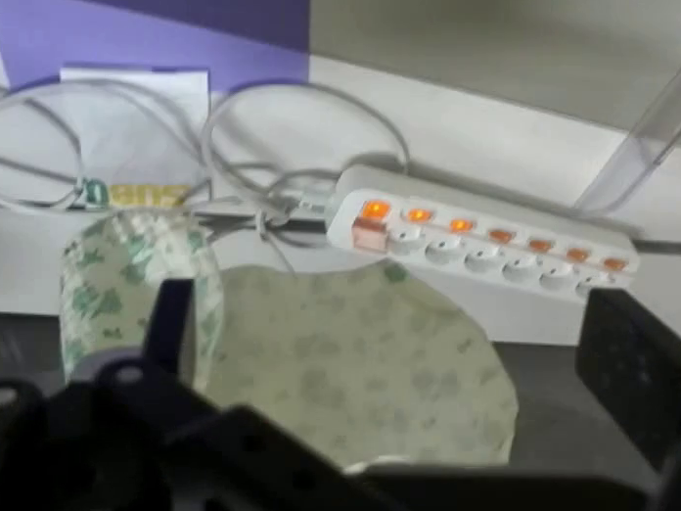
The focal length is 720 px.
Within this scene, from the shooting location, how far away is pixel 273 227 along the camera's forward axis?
0.713 m

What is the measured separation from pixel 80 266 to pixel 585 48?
18.01 inches

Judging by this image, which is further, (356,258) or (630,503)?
(356,258)

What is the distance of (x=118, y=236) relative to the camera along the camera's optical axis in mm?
347

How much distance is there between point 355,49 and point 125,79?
19.6cm

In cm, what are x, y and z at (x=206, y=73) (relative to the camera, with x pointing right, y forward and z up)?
(-11.4, 59.5, 15.4)

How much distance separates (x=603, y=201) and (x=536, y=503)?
659 millimetres

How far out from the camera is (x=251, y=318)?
36.6 cm

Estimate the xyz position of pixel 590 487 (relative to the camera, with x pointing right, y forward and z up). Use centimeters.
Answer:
(3.2, 9.9, -3.0)

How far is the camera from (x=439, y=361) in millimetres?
399

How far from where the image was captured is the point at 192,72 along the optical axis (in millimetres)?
593

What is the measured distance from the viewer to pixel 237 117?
62.9cm

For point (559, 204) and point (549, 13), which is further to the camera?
point (559, 204)

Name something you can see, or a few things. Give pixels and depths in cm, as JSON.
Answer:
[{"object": "cloth", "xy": [351, 351], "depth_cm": 39.1}]

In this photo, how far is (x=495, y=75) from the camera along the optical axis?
24.39 inches

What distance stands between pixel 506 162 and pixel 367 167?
0.423 feet

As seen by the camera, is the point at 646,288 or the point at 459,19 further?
the point at 646,288

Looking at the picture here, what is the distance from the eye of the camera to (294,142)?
0.652 meters
